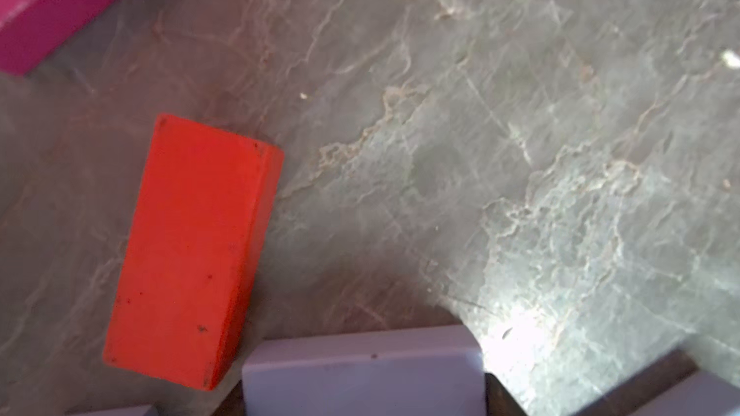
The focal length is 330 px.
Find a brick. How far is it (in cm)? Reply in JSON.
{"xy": [210, 176], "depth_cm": 8.1}
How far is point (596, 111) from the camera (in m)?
0.10
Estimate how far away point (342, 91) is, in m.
0.10
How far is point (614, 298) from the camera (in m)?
0.10
